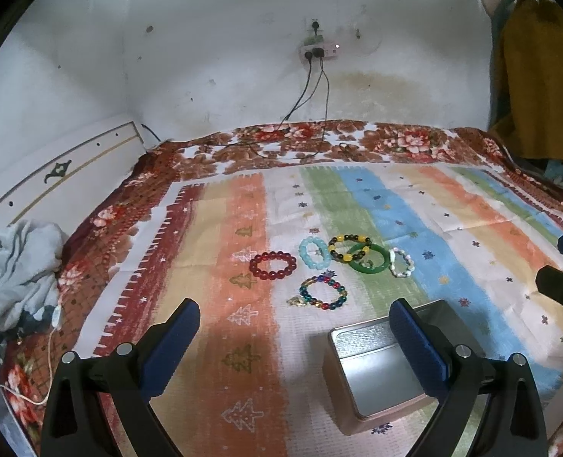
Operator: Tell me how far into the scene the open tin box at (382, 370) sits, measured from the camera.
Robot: roughly 0.209 m
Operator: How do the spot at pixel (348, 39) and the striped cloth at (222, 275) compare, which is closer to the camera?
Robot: the striped cloth at (222, 275)
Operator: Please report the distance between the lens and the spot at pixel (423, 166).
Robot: roughly 0.750 m
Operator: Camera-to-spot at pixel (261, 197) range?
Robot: roughly 0.594 m
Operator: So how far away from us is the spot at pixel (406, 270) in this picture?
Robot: roughly 0.343 m
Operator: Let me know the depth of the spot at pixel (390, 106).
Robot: roughly 1.012 m
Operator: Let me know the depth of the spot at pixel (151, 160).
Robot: roughly 0.894 m
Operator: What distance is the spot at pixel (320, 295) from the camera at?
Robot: roughly 0.320 m
